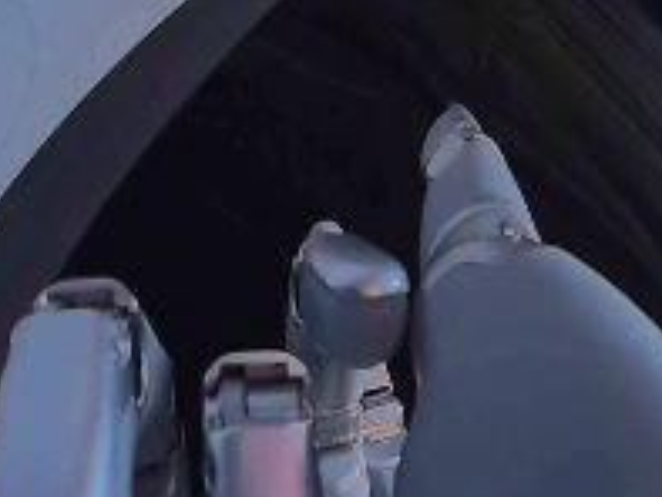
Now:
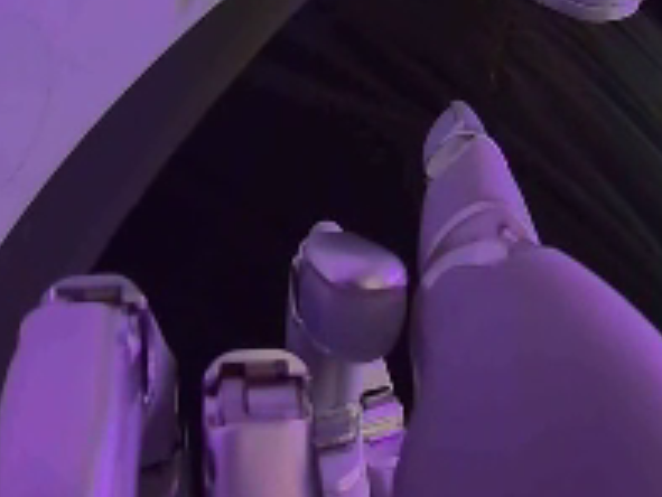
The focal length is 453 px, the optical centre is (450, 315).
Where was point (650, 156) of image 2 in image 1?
[640, 149]
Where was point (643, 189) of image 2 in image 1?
[633, 183]
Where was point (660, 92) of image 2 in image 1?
[652, 86]
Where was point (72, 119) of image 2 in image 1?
[55, 98]
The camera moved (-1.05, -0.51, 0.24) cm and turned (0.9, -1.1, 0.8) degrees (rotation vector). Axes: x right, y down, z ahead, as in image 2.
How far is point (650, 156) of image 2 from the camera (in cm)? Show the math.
Match in image 1: (640, 149)
Lens distortion: too large to triangulate
Depth ≈ 147.1 cm
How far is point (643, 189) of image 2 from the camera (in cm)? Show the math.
Match in image 1: (633, 183)
Lens distortion: too large to triangulate
Depth ≈ 134.7 cm
